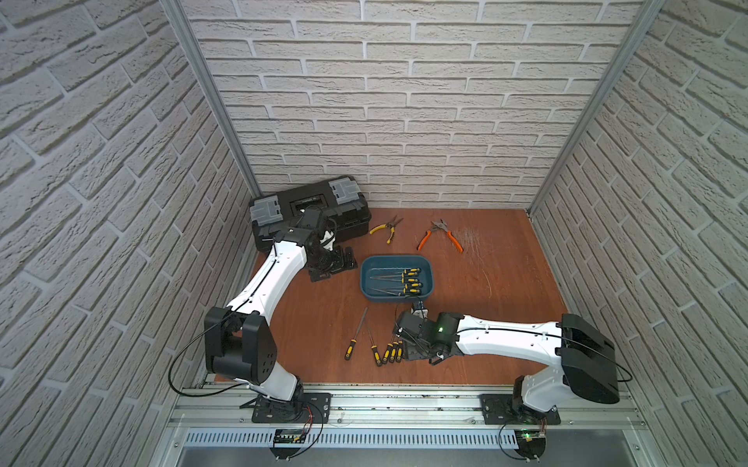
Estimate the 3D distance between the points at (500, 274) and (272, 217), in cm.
83.2
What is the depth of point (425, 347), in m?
0.644
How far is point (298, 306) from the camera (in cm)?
94.7
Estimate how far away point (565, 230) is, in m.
1.047
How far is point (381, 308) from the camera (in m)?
0.941
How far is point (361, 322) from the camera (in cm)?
90.7
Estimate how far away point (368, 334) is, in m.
0.882
